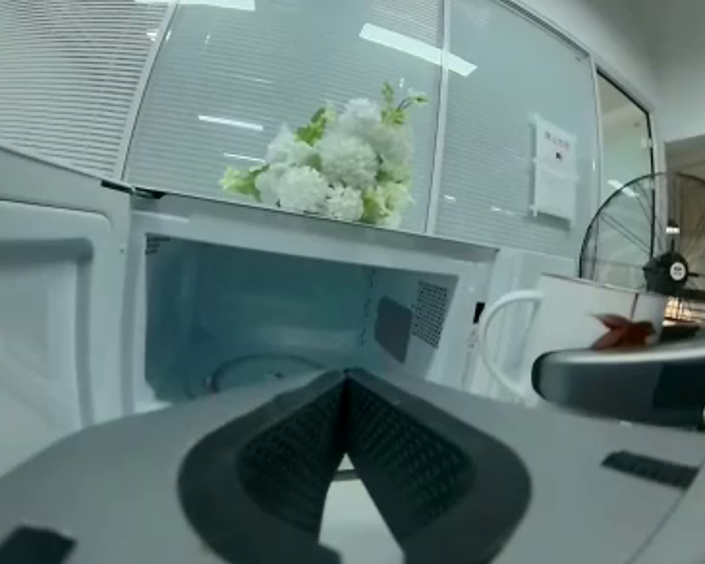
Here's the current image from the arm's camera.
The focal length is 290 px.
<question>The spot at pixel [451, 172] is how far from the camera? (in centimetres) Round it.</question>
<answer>Around 102 cm</answer>
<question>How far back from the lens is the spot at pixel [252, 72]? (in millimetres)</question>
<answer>Around 780 mm</answer>
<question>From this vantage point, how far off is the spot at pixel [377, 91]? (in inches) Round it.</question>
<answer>Around 35 in</answer>
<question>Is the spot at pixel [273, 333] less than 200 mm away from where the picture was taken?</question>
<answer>No</answer>
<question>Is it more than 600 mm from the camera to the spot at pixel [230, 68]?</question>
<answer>Yes</answer>
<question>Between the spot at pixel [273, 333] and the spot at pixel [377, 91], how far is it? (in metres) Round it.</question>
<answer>Around 0.90 m</answer>
